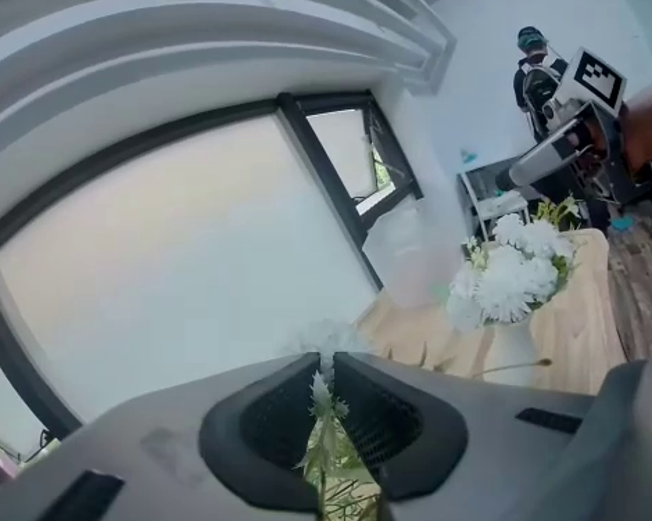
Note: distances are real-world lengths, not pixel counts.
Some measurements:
Quick check: how far is point (x=129, y=223) from point (x=314, y=187)? Answer: 35 inches.
Quick check: how far is point (x=412, y=165) from point (x=365, y=132)? Answer: 19 inches.
Quick check: how far is point (x=318, y=135) from point (x=163, y=291)? Answer: 47 inches.
Tell me: point (x=129, y=223) or point (x=314, y=187), which is nearer the camera? Answer: Point (x=129, y=223).
